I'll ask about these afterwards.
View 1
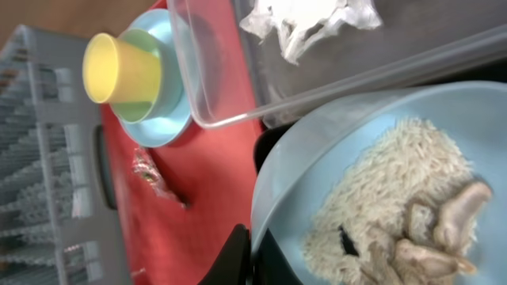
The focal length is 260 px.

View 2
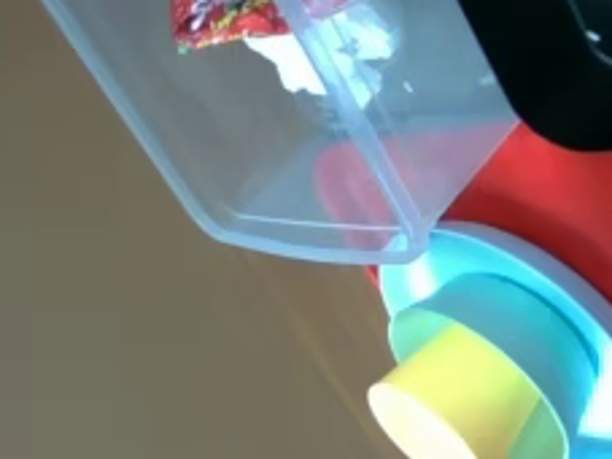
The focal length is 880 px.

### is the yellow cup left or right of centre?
right

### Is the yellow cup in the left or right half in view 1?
left

